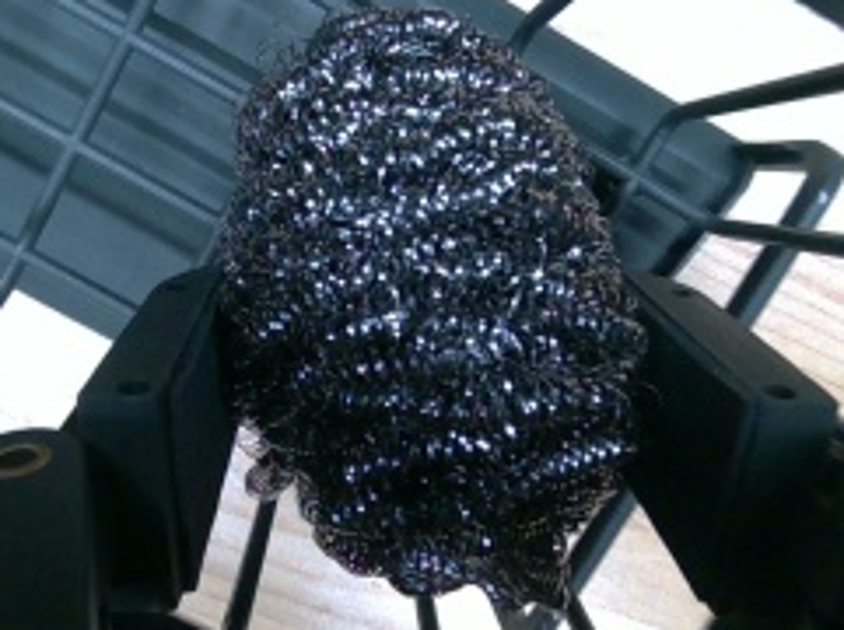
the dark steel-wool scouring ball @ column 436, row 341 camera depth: 6.7 cm
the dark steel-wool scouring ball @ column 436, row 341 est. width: 4.2 cm
